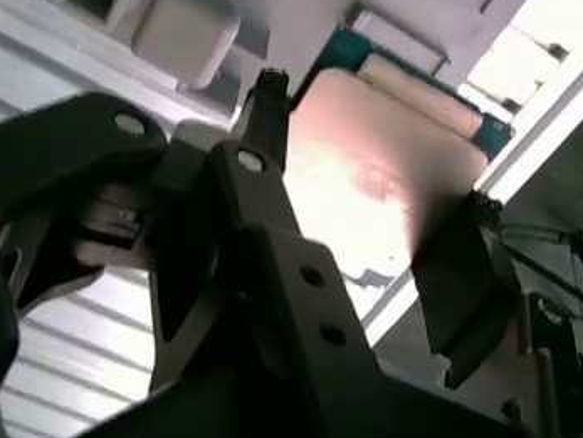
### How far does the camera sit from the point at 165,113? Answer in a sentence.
Looking through the camera, the point at 165,113 is about 40.0 cm away.

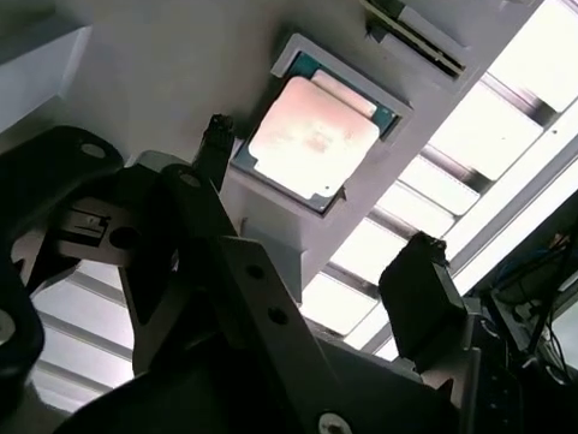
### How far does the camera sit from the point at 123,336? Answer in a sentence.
Looking through the camera, the point at 123,336 is about 28.1 cm away.

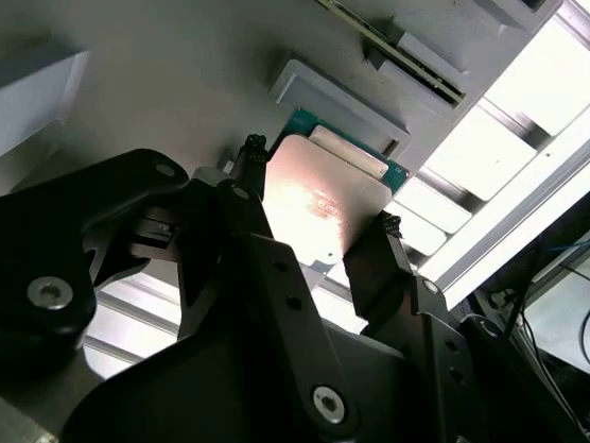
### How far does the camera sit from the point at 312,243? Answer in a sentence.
Looking through the camera, the point at 312,243 is about 15.1 cm away.

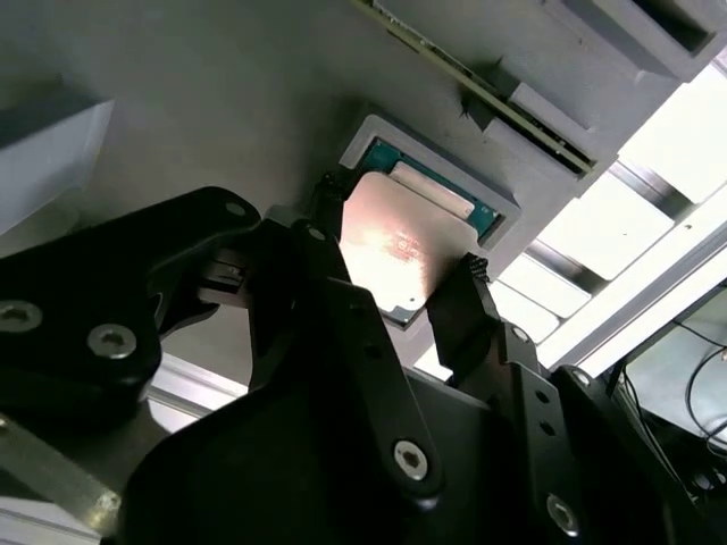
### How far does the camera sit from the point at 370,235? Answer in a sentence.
Looking through the camera, the point at 370,235 is about 14.3 cm away.

